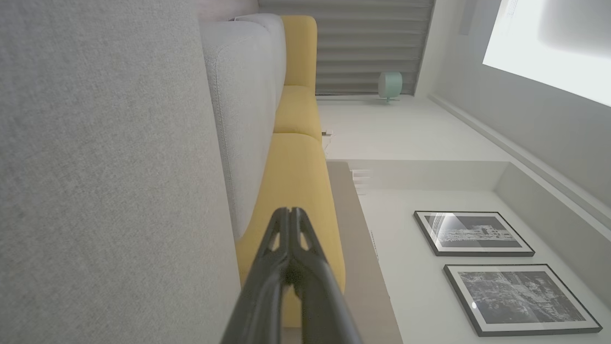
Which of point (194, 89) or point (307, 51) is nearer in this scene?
point (194, 89)

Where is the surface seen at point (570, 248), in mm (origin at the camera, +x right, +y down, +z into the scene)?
(1599, 459, 1619)

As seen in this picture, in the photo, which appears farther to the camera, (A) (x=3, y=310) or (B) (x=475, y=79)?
(B) (x=475, y=79)

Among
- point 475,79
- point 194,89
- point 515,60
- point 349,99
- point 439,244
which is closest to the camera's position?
point 194,89

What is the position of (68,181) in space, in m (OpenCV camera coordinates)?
(-0.133, 0.005, 0.139)

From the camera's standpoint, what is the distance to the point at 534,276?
1.51m

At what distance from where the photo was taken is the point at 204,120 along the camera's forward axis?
0.36m

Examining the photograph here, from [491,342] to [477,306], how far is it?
0.557 feet

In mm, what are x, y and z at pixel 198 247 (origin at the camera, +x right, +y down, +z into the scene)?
(-130, 91, 311)

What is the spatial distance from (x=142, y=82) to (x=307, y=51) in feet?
9.26

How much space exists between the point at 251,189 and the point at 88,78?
2.254 ft

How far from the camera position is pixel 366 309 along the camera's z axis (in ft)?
3.40

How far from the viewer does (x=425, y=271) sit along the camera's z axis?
1.57 meters

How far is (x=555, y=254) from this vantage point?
167.6 cm

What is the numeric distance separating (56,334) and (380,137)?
259.6 cm

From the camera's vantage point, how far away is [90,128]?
0.511ft

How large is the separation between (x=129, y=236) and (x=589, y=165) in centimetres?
257.7

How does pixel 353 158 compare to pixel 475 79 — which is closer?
pixel 353 158

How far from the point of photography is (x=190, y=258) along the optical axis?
0.948ft

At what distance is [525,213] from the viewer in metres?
1.98

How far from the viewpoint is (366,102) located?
3.56 metres

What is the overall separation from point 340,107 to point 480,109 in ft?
4.81

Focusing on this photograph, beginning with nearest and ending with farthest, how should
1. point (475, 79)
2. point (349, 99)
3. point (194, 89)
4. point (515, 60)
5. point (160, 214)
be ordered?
point (160, 214) < point (194, 89) < point (515, 60) < point (475, 79) < point (349, 99)
